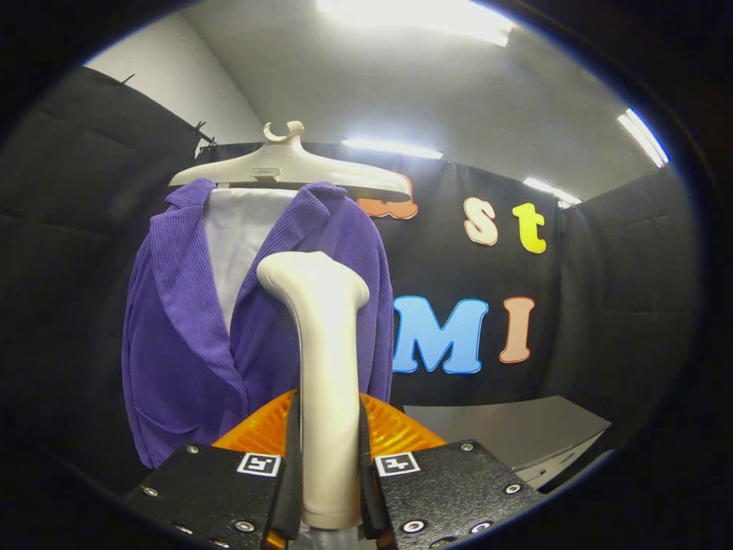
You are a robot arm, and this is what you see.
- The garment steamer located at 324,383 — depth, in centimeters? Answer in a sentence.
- The camera is separated from the garment steamer located at 324,383 by 10.8 centimeters.
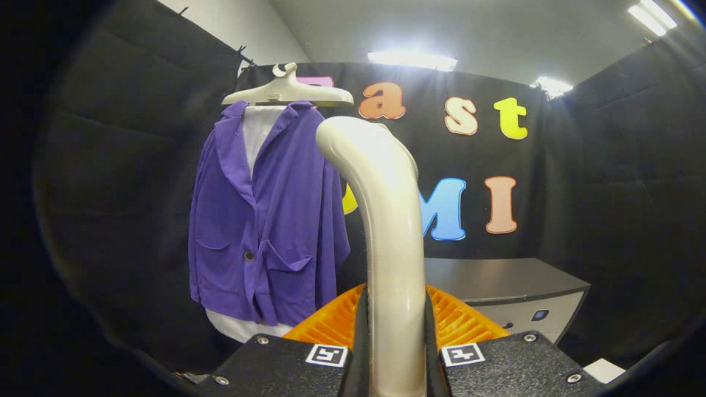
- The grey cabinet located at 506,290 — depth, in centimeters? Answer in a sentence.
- The camera is separated from the grey cabinet located at 506,290 by 38.6 centimeters.
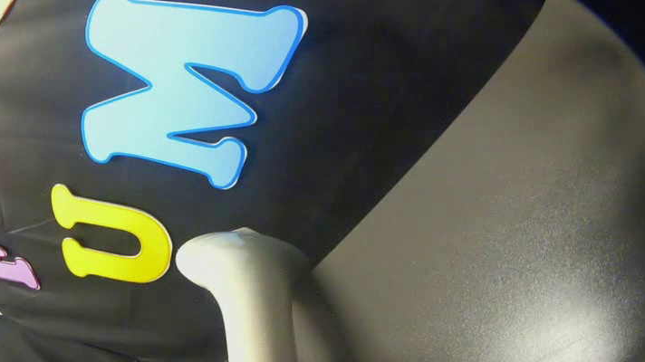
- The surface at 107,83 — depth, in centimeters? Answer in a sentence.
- The camera is separated from the surface at 107,83 by 35.0 centimeters.
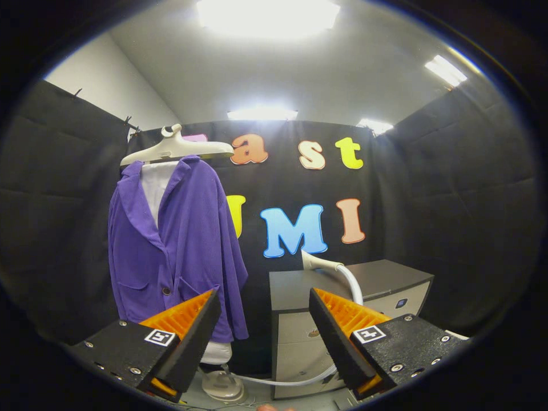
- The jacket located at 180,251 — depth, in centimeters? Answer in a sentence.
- The camera is separated from the jacket located at 180,251 by 36.7 centimeters.
